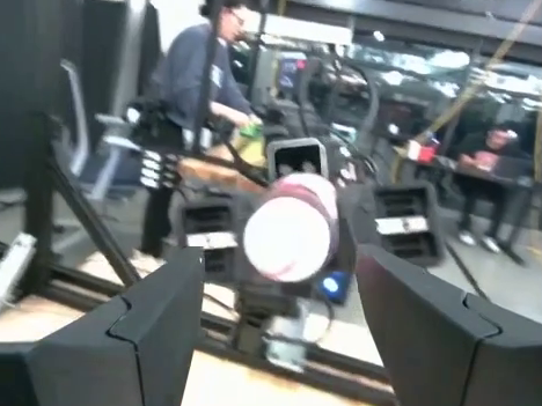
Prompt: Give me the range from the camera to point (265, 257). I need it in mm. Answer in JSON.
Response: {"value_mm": 132}

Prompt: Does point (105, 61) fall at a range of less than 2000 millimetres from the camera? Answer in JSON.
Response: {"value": false}

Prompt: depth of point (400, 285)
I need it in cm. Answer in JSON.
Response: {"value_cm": 8.2}

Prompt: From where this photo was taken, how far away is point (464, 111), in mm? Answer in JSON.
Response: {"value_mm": 4199}

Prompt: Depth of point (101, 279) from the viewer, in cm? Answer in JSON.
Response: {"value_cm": 63.8}

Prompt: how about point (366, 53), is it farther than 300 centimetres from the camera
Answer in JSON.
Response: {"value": true}

